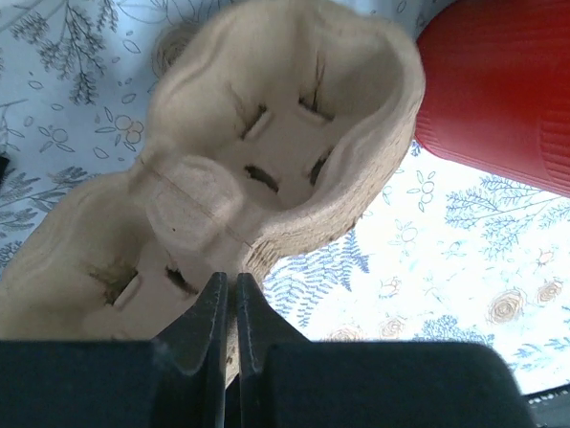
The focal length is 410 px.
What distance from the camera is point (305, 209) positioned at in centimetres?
15.2

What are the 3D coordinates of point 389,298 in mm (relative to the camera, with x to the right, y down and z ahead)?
(81, 66, 332)

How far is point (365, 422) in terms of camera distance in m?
0.031

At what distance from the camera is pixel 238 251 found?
147 mm

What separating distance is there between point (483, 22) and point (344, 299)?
0.198 meters

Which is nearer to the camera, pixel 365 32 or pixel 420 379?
pixel 420 379

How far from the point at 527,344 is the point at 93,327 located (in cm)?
38.6

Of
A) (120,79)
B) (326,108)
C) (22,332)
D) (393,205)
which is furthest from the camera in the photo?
(393,205)

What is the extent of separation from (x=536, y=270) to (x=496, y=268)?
0.040 metres

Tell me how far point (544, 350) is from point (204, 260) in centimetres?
38.6

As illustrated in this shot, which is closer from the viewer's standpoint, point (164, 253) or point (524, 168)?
point (164, 253)

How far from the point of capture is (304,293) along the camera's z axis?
12.14 inches

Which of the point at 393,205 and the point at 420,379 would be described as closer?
the point at 420,379

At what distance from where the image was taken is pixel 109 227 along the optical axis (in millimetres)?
160

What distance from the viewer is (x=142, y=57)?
0.741 ft

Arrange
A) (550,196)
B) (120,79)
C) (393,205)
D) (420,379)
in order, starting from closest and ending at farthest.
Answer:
(420,379)
(120,79)
(393,205)
(550,196)

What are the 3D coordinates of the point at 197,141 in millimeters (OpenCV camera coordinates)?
(-40, -33, 183)

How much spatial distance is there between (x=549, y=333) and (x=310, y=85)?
1.142ft

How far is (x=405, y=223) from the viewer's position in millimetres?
312

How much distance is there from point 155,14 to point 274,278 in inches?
7.25

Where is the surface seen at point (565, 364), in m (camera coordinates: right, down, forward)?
(0.267, 0.144, 0.417)

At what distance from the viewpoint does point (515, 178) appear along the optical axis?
0.226 m

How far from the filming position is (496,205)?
0.330m
